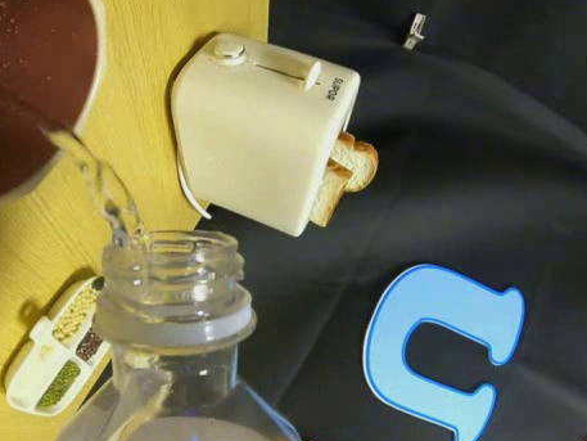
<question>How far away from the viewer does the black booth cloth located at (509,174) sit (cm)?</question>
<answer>About 85.5 cm</answer>
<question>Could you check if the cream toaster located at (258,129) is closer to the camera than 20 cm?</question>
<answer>Nope</answer>
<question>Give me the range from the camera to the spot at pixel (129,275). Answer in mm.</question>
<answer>About 78 mm</answer>
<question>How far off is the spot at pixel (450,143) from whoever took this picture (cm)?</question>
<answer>About 86.3 cm</answer>
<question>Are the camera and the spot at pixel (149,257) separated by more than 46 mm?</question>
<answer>Yep</answer>
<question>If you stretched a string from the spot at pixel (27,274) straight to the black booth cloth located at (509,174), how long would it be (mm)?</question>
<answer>About 922 mm</answer>
